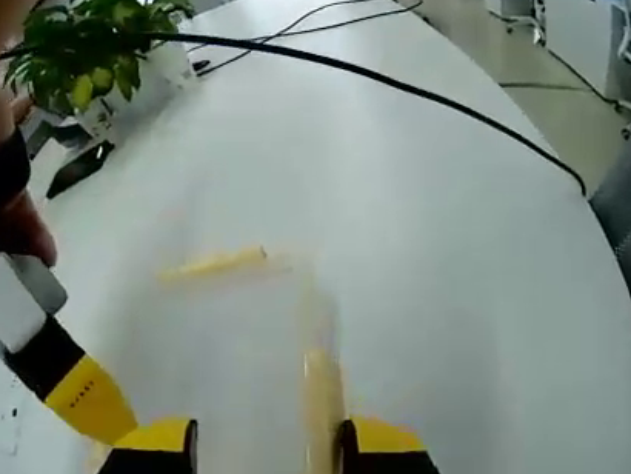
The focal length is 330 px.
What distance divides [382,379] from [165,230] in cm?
24.8

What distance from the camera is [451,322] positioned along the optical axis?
0.607ft

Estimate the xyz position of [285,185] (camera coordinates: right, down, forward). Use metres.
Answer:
(-0.027, -0.047, 0.296)

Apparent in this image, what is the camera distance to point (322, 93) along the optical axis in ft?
1.285

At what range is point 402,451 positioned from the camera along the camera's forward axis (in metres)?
0.074

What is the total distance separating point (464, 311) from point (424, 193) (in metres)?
0.104

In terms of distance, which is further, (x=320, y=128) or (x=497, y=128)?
(x=320, y=128)

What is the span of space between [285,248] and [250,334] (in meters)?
0.073

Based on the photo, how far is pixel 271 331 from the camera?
8.26 inches

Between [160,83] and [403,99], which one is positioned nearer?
[403,99]

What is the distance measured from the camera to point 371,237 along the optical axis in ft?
0.779

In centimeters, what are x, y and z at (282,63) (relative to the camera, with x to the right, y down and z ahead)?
(-4.6, -29.6, 49.7)

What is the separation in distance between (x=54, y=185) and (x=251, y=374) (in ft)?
1.944

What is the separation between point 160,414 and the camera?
18.6cm

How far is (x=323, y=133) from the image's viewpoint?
0.333 m

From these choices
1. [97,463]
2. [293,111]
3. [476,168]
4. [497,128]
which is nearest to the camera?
[97,463]

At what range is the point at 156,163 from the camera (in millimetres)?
396

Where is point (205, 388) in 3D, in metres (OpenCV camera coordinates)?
(-0.073, 0.102, 0.193)

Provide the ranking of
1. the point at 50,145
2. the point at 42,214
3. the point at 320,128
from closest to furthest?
the point at 320,128
the point at 42,214
the point at 50,145

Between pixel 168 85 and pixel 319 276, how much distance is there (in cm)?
50.5

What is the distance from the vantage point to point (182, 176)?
1.169 ft

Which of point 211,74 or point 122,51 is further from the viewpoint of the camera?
point 211,74

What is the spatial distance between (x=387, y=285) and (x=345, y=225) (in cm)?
6.1
